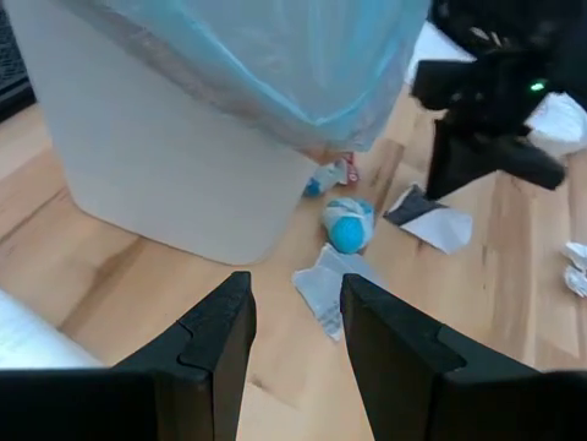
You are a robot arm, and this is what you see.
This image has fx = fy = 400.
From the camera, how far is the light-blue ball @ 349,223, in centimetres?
36.3 cm
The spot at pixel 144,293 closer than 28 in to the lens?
yes
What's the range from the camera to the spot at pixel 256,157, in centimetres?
22.9 cm
